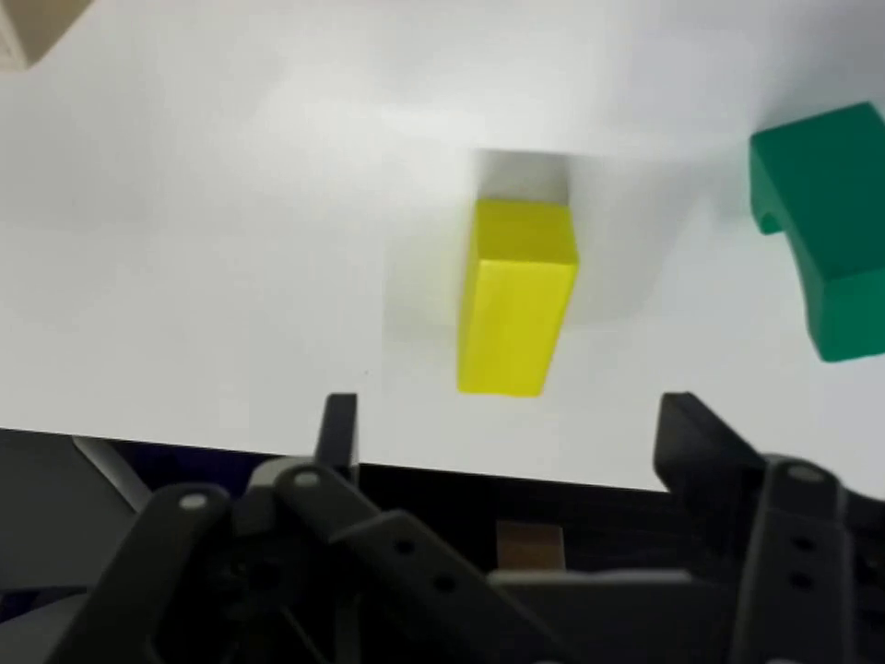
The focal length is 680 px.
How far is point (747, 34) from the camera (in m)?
0.169
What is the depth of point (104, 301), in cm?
26.0
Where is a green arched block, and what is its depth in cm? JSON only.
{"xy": [871, 212], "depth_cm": 15.5}
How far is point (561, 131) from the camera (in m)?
0.192
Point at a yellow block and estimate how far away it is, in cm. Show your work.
Location: (515, 317)
Endpoints: (506, 395), (530, 201)
Span in pixels = sqrt((530 - 506)**2 + (395 - 201)**2) = 195 px
Actual span ~ 6.3 cm
Distance from the camera = focal length * actual span / span in pixels = 680 * 6.3 / 195 = 22.0 cm
